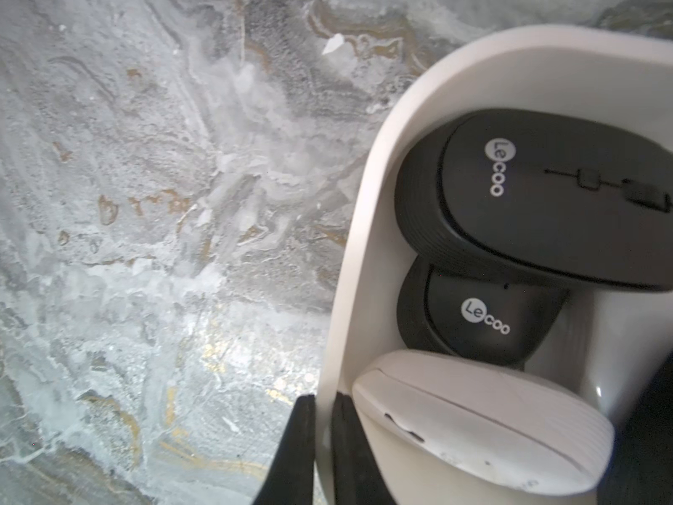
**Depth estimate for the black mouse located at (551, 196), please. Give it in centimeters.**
9.3

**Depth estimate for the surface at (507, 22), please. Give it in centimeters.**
14.5

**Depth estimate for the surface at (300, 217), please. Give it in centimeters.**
15.9

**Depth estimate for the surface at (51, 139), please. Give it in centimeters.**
16.7

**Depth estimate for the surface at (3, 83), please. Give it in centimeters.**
16.7

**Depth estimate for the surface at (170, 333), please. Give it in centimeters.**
16.8

